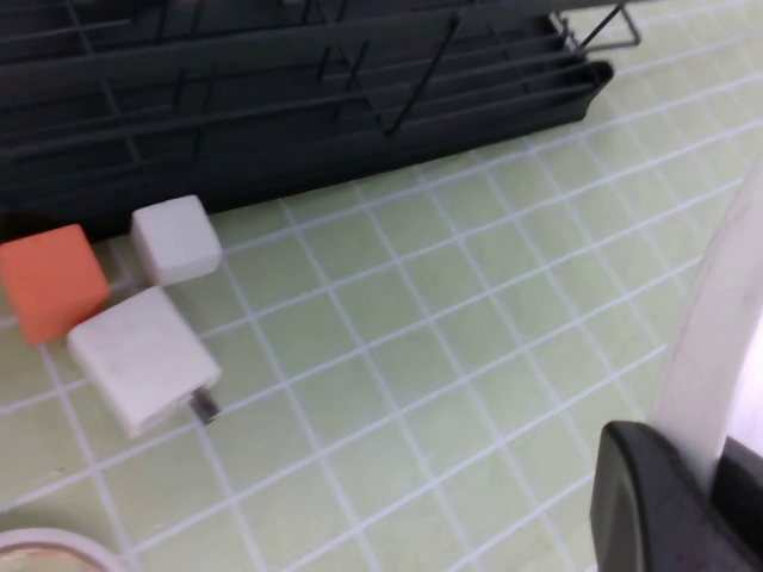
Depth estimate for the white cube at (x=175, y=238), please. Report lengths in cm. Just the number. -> 35.1
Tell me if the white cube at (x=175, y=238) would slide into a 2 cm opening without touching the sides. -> no
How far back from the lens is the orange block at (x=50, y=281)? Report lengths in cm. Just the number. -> 31.3
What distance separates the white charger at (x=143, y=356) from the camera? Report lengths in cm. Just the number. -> 32.0
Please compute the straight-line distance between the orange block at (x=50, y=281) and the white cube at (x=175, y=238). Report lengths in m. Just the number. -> 0.062
